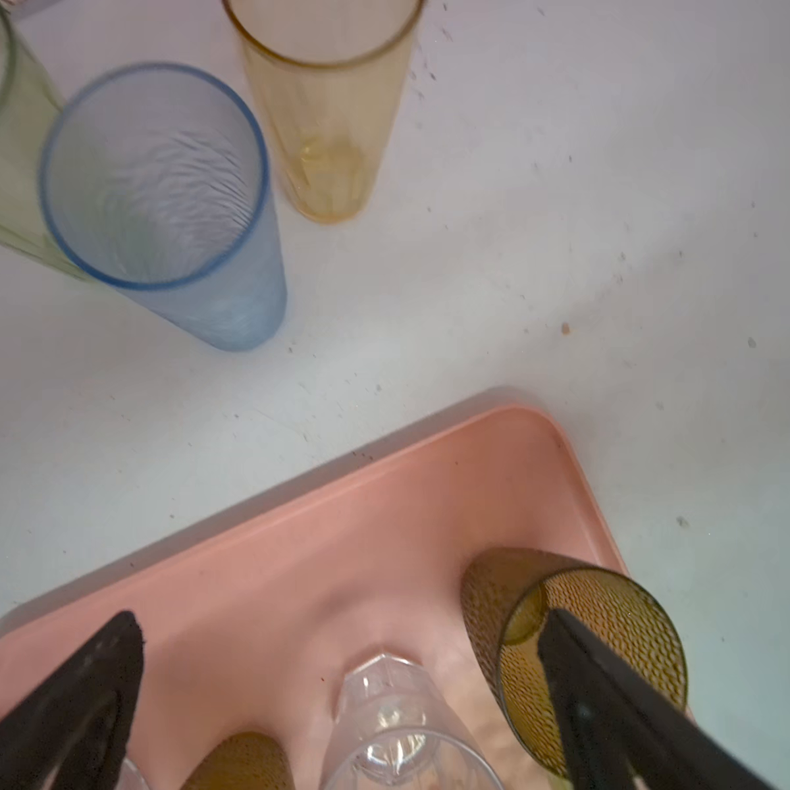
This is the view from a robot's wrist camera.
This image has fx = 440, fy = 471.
Input: A scan reads the image's pixels row by row starting from the bottom. Which does it reach first, the amber tumbler at pixel (334, 75) or the dimpled olive-brown tumbler at pixel (519, 582)?
1) the amber tumbler
2) the dimpled olive-brown tumbler
Output: 2
Input: If a gripper meant to grasp the leftmost of the amber tumbler at pixel (334, 75) or the dimpled olive-brown tumbler at pixel (519, 582) in the image slipped onto the other one, which did it end up grasping?
1) the dimpled olive-brown tumbler
2) the amber tumbler
Output: 1
Input: If a tool sweeps the dimpled olive-brown tumbler at pixel (519, 582) leftward in the camera image, does the dimpled olive-brown tumbler at pixel (519, 582) get closer to the amber tumbler at pixel (334, 75)?
1) no
2) yes
Output: 2
